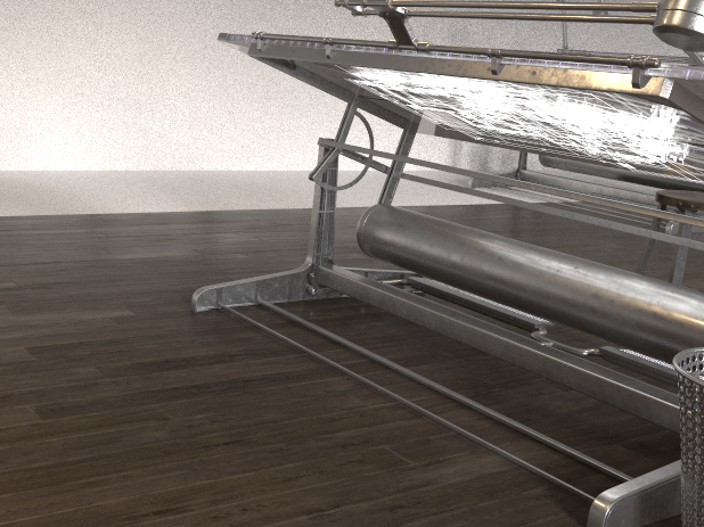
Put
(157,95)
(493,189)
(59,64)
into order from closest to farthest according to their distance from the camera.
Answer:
(59,64), (157,95), (493,189)

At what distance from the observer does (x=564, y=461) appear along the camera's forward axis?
7.67 ft

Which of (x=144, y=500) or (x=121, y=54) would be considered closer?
(x=144, y=500)

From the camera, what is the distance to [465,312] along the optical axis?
3.64 meters

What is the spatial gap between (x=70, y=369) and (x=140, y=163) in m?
4.16

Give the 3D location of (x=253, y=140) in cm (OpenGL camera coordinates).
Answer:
(-70, 88, -714)

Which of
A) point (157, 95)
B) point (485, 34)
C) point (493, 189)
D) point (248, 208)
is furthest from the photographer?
point (485, 34)

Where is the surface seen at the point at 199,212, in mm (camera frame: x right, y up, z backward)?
(-790, 267, -5231)

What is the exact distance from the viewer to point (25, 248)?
405cm

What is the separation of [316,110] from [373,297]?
429cm

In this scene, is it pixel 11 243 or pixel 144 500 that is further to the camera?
pixel 11 243

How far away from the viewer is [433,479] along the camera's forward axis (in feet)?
7.14

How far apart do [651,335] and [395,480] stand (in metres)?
0.83

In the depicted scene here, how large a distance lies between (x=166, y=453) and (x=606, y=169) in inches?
209

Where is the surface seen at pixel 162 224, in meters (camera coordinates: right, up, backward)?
(-0.91, 0.19, -4.81)

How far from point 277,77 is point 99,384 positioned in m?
4.84

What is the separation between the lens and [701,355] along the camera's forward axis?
2452 mm

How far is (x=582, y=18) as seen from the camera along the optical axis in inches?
78.0

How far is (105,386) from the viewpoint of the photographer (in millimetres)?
2571

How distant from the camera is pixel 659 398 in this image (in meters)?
2.41

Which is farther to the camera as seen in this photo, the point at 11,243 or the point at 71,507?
the point at 11,243

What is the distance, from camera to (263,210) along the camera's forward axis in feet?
18.0

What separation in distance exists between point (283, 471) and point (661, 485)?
0.77 m
